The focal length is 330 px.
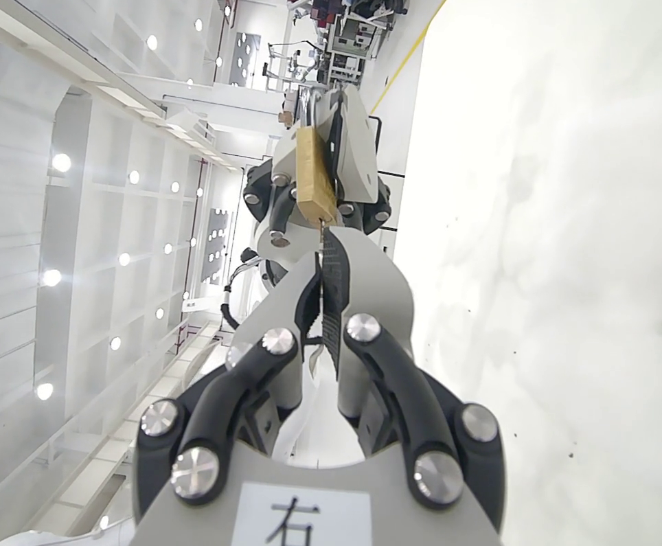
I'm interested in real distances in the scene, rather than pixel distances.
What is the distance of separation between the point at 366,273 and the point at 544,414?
0.220 m

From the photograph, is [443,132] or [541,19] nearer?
[541,19]

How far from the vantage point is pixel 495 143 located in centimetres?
32.3

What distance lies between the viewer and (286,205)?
0.590ft

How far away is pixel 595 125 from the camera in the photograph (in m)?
0.210

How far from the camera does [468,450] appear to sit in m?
0.067

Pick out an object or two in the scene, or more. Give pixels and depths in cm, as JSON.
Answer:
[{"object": "padlock", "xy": [312, 174], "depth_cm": 12.7}]

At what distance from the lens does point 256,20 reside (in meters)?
5.466

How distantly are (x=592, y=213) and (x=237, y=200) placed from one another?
6.410m

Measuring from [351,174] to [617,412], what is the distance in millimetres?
197

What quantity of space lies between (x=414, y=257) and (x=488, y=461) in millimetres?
467

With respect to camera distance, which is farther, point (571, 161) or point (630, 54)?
point (571, 161)

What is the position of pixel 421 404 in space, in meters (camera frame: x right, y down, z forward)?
(0.019, 0.027, 0.071)

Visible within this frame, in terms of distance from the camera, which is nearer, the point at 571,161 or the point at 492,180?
the point at 571,161

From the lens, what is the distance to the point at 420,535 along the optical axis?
0.052m

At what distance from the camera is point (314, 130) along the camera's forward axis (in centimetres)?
13.4

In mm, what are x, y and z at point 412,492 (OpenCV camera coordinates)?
(14, 37, 58)

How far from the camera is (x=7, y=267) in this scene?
2784 mm
